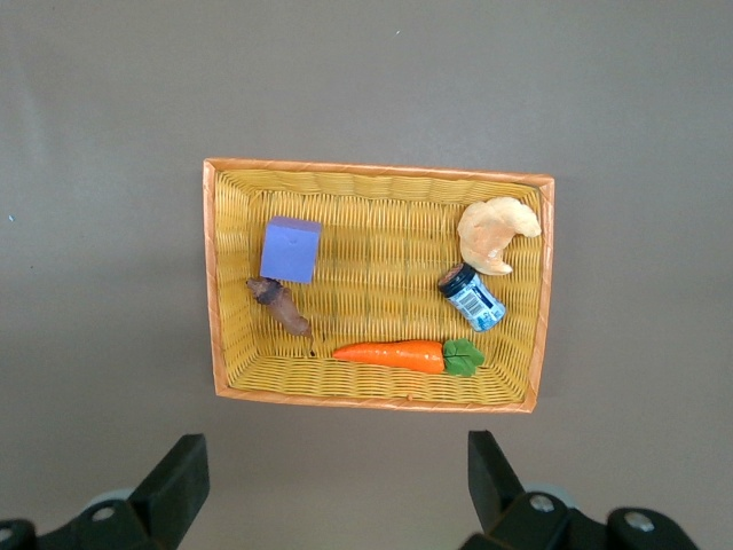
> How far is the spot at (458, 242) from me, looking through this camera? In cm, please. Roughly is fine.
56
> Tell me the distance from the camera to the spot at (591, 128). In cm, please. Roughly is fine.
54
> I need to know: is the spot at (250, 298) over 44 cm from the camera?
Yes
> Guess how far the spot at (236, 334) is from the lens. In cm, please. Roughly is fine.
55
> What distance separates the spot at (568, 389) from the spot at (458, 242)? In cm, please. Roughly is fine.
25
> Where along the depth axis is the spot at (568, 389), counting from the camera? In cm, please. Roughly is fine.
59
